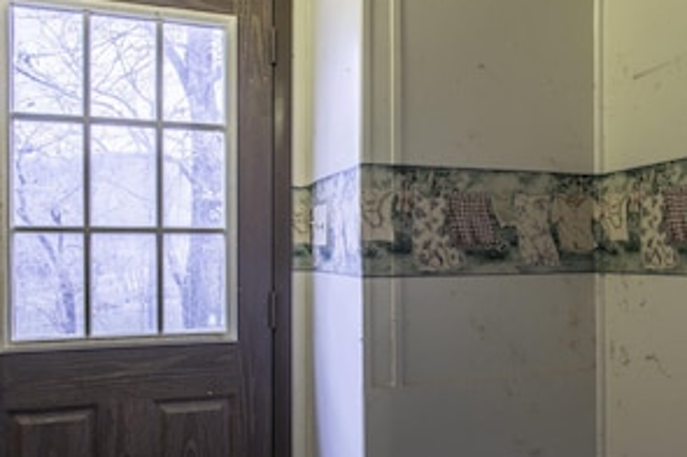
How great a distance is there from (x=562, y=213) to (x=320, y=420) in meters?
0.93

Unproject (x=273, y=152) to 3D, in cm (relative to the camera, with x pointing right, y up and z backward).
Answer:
(-19, 23, -210)

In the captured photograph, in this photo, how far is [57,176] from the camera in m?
1.99

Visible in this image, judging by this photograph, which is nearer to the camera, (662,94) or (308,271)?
(662,94)

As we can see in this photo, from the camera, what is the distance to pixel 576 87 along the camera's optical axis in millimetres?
1674

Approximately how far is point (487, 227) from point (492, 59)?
0.42m

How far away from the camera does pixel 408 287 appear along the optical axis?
156cm

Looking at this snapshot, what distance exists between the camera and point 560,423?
63.2 inches

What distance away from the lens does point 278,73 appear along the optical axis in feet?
6.97

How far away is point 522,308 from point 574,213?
0.29m

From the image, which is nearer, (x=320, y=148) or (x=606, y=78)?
(x=606, y=78)

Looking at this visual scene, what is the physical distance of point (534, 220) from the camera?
5.37ft

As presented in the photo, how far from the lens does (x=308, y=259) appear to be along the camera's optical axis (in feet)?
6.81

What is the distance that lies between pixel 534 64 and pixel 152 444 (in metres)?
1.51

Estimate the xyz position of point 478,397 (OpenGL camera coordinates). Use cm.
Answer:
(34, -42, -157)

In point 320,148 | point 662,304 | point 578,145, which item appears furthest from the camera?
point 320,148

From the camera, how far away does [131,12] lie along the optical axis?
206cm

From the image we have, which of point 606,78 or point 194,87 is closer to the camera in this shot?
point 606,78

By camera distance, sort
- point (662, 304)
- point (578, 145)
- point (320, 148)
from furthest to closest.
1. point (320, 148)
2. point (578, 145)
3. point (662, 304)

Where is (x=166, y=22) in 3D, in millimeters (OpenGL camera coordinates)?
(-491, 594, -2083)

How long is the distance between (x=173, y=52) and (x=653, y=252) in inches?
58.0

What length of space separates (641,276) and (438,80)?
68cm

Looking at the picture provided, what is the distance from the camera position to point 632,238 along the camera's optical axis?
1525mm
